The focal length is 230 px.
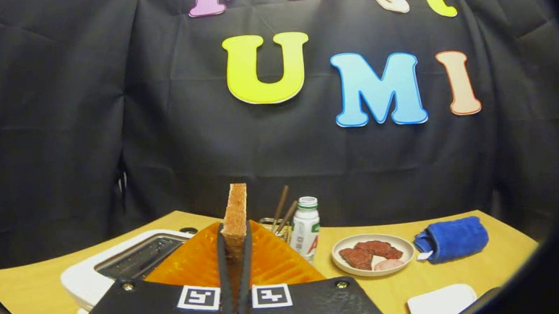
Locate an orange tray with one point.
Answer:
[201,261]

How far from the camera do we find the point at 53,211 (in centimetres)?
46.6

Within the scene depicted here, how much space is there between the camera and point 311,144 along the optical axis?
76.5cm

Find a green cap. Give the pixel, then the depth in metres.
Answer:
(308, 203), 0.428 metres

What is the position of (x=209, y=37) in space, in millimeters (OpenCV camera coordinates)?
(-257, -531, 759)

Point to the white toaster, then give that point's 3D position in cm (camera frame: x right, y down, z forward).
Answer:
(114, 269), at (-18.4, 17.1, 19.5)

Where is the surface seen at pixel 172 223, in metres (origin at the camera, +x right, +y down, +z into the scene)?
(-0.331, 0.260, 0.670)

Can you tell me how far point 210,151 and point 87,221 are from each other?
0.579 meters

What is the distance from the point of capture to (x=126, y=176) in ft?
2.636

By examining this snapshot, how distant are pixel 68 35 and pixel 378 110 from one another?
1.146m

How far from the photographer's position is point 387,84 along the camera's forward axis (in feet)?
2.399

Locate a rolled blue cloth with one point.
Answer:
(452, 238)

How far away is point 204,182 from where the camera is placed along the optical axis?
78.7 cm

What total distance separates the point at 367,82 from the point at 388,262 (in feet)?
2.116

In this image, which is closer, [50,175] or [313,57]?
[50,175]

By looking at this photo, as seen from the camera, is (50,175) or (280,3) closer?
(50,175)

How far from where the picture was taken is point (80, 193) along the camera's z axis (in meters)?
0.586

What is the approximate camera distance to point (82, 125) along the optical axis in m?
0.586

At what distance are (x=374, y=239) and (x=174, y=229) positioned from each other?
57.2 centimetres

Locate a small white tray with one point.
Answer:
(440, 304)

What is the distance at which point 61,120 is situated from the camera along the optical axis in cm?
49.4

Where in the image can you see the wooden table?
[35, 294]
